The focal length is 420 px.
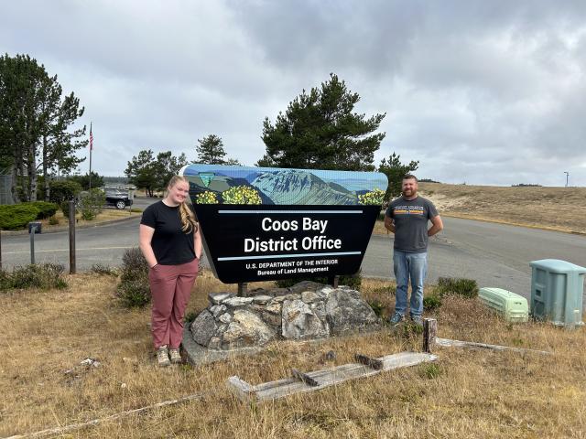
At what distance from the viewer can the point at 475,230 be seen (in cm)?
2339

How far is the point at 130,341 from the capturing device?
4.94m

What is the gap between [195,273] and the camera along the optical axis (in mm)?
4219

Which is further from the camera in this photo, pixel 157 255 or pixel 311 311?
pixel 311 311

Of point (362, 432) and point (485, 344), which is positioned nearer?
point (362, 432)

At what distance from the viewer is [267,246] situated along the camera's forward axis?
4961 millimetres

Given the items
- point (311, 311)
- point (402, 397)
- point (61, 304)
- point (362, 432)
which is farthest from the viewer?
point (61, 304)

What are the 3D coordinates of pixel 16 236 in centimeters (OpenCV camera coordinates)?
(-982, 60, 1472)

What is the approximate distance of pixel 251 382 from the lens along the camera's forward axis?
12.1 feet

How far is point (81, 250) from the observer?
38.0 feet

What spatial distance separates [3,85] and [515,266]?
22.5 metres

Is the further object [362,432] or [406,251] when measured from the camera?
[406,251]

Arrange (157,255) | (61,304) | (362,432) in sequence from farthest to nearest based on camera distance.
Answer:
(61,304), (157,255), (362,432)

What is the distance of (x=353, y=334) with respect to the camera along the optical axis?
507cm

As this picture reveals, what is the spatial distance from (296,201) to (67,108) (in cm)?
2114

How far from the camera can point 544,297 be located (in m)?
5.75

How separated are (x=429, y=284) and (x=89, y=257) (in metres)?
8.14

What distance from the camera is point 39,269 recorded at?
7457 mm

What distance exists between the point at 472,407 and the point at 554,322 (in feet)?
11.1

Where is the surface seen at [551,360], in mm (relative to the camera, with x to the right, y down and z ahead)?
(2543, 1391, 4082)

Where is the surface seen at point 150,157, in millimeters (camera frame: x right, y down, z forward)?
(-20541, -8916, 59906)

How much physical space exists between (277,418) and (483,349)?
2.69 m

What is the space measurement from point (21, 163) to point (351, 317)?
69.5 ft
